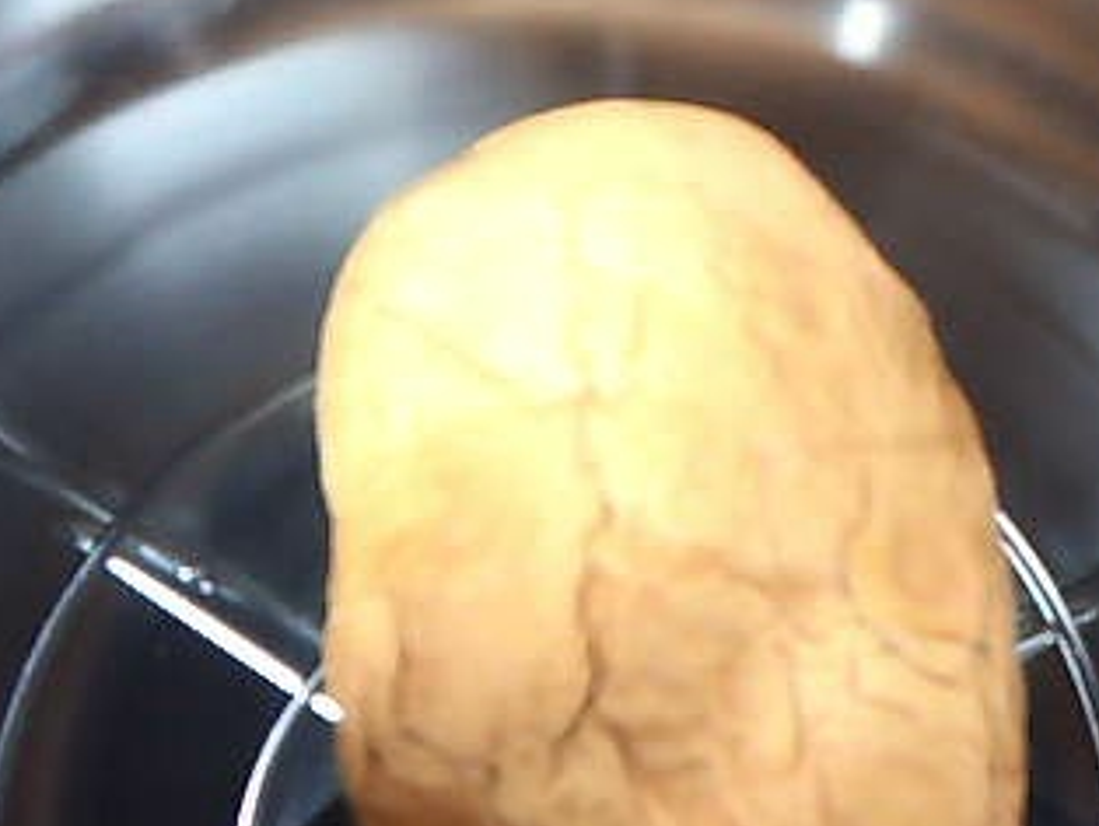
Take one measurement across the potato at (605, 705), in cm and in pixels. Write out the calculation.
True size ≈ 4.6 cm
Edges: (339, 714), (1025, 693)
Size in the image = √((1025 − 339)² + (714 − 693)²) = 686 px
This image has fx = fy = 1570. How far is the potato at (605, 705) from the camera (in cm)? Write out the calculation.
Depth = focal length × true size ÷ size in the image = 1570 × 4.6 ÷ 686 = 10.5 cm
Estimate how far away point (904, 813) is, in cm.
9.9
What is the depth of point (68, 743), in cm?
17.5
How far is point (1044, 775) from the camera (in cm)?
18.0
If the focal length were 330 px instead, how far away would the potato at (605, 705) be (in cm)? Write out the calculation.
Depth = focal length × true size ÷ size in the image = 330 × 4.6 ÷ 686 = 2.2 cm
